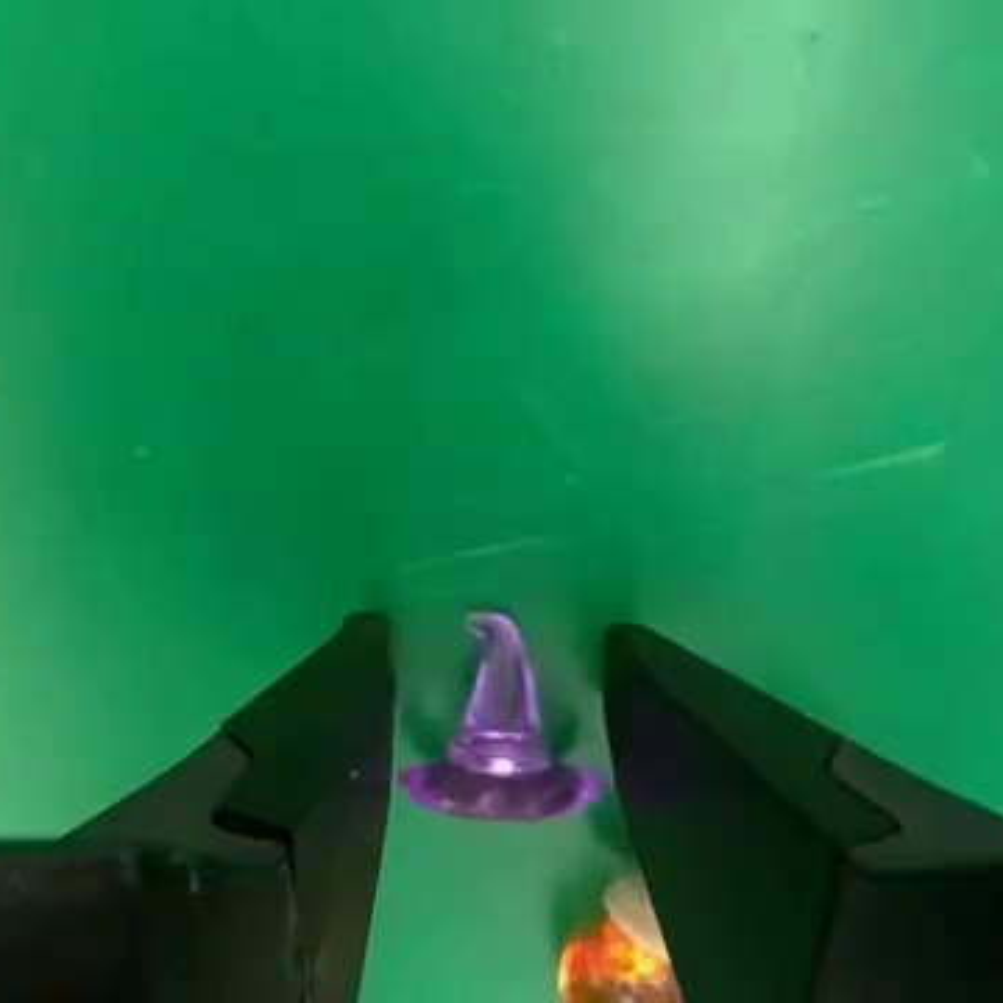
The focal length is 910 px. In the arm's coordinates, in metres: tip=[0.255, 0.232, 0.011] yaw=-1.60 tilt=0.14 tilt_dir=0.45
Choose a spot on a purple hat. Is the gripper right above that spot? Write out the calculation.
Purple hat: at (494, 731)
Where the gripper would land: (500, 658)
Offset right in the image ≈ -0.001 m
Offset up in the image ≈ -0.006 m
Image right, in the arm's axes = (cos(yaw), sin(yaw)) = (cos(-1.60), sin(-1.60)) = (-0.029, -1.000)
Image up, in the arm's axes = (-sin(yaw), cos(yaw)) = (1.000, -0.029)
Move = offset right × image right + offset up × image up = -0.001 × (-0.029, -1.000) + (-0.006) × (1.000, -0.029) = (-0.006, 0.001) m
Goal = tip + move = (0.255, 0.232) + (-0.006, 0.001) = (0.249, 0.233) m
Length of the move = √((-0.006)² + 0.001²) = 0.006 m
Lined up (within 0.02 m)? 0.006 < 0.02, so yes
